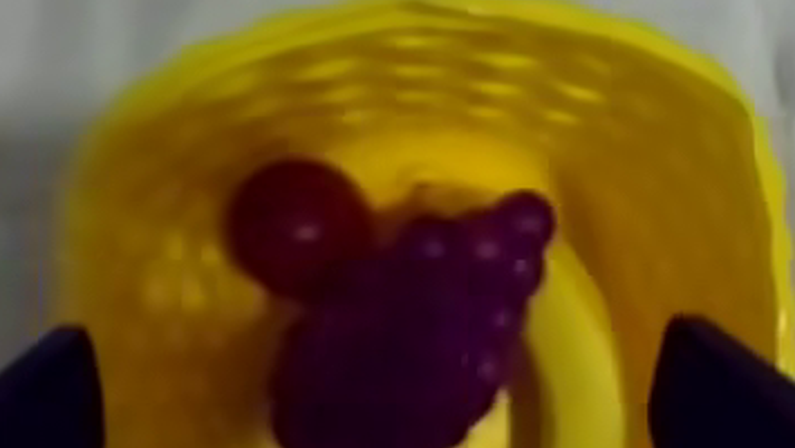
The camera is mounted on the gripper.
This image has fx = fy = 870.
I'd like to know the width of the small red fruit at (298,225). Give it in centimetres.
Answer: 4.8 cm
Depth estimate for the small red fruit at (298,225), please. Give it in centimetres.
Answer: 28.9 cm
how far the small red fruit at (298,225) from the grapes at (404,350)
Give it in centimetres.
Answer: 5.8 cm
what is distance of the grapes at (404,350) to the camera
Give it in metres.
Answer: 0.258 m
